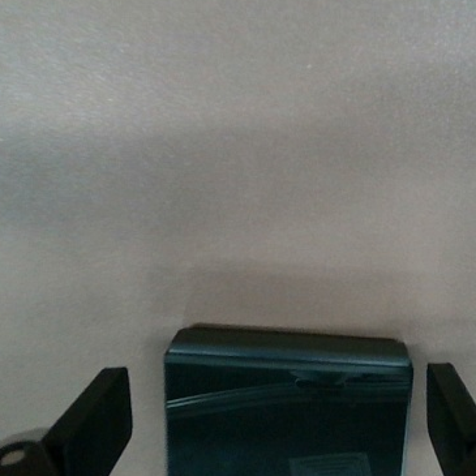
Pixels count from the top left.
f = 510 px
**Which way is the phone at [288, 419] from the fingertips, left or right, and how far?**
0.4 cm to the right.

**Estimate how far from the lens the phone at [288, 419] is.**
14.5 cm.

